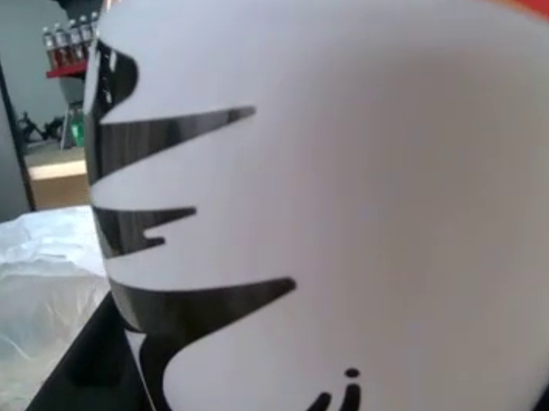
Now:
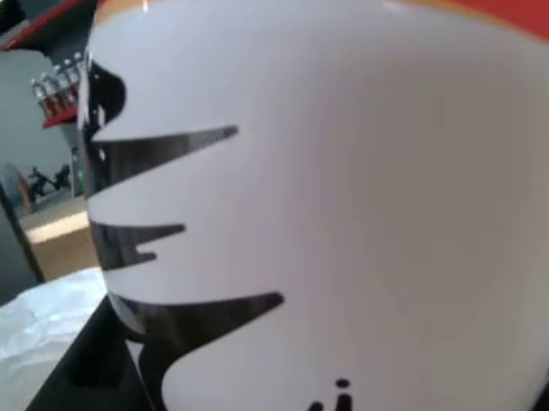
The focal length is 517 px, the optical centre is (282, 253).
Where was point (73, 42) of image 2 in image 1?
[91, 1]
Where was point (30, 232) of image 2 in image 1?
[31, 169]
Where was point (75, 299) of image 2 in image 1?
[68, 229]
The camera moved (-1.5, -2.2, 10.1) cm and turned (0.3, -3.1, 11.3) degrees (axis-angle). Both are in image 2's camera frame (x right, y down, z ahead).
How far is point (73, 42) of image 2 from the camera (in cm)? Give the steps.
Match in image 1: (91, 1)
Lens distortion: small
Without the rotation = (91, 1) rotated by (-0.3, 3.1, -11.3) degrees = (78, 48)
Disparity in y = 48 − 42 = 6 px, too small to triangulate
Depth ≈ 204.3 cm
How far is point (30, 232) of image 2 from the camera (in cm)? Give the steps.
Match in image 1: (31, 169)
Lens distortion: small
Without the rotation = (31, 169) rotated by (-0.3, 3.1, -11.3) degrees = (54, 221)
Disparity in x = 54 − 30 = 24 px
Pixels from centre = 54 − 282 = -228 px
Depth = (focal length × move right − pixels from centre × move ahead) / disparity = (517 × (-1.5) − (-228) × 10.1) / 24 = (-775.5 − (-2302.8)) / 24 = 1527.3 / 24 = 63.6 cm
